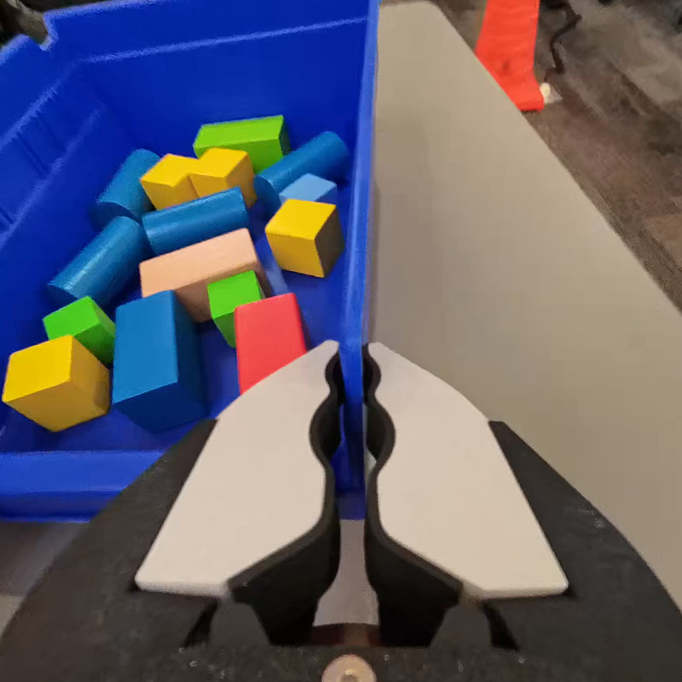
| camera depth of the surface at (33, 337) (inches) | 9.7 |
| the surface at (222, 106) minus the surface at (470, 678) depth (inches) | 11.0 |
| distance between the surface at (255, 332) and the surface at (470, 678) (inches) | 6.5 |
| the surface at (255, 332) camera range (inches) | 7.7 |
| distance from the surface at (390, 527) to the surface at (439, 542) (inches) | 0.3 |
